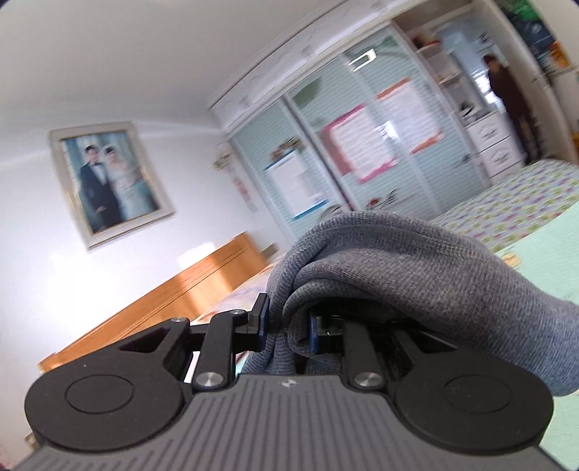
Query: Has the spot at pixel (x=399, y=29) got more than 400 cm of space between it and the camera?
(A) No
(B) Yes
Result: A
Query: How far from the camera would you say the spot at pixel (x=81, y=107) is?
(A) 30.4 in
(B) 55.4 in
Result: B
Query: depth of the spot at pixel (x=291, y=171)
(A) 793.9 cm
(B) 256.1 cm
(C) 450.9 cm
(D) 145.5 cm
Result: B
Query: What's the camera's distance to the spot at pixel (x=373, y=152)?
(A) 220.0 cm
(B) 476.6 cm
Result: A
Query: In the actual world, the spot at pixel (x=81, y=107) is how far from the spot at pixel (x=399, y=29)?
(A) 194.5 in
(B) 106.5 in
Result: B
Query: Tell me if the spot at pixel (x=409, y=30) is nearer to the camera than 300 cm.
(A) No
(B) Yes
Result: B
